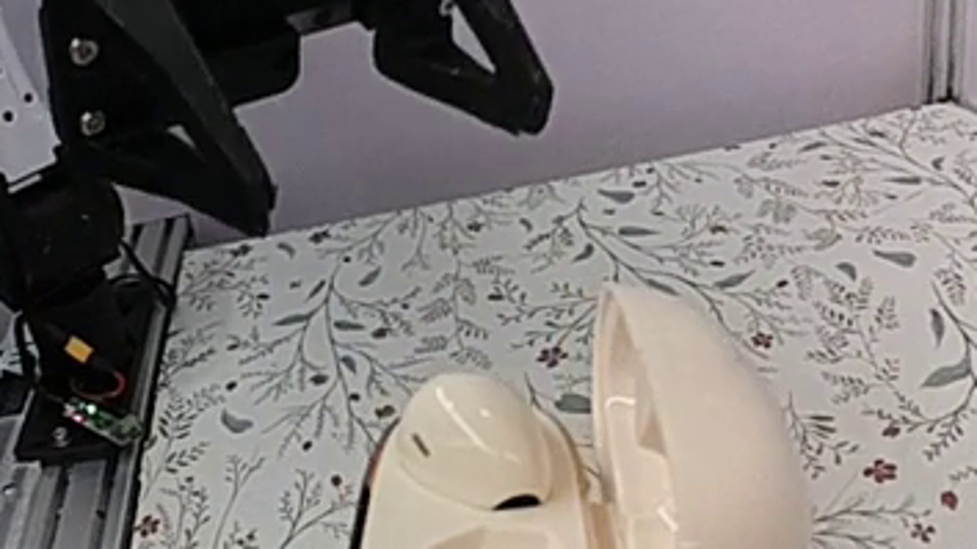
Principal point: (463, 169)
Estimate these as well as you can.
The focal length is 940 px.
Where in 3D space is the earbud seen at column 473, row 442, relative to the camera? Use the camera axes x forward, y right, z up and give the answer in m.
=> [0.090, 0.001, -0.027]
